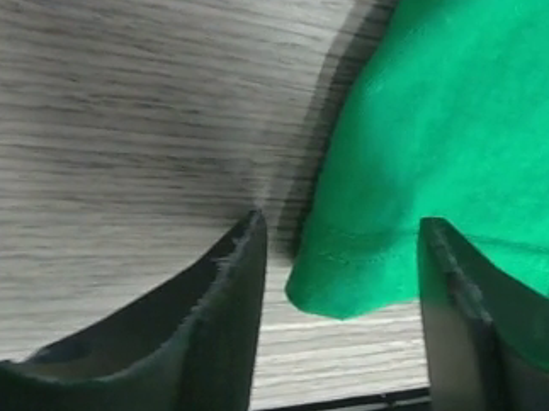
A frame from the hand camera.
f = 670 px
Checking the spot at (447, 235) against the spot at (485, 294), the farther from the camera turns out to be the spot at (447, 235).
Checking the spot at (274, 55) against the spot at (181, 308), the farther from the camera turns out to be the spot at (274, 55).
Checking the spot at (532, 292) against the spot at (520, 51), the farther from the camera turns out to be the spot at (520, 51).
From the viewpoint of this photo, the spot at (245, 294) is 11.5 cm away.
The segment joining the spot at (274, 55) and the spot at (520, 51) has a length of 6.1 cm.
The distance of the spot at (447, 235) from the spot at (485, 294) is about 3.2 cm.
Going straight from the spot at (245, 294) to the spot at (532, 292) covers 4.7 cm.
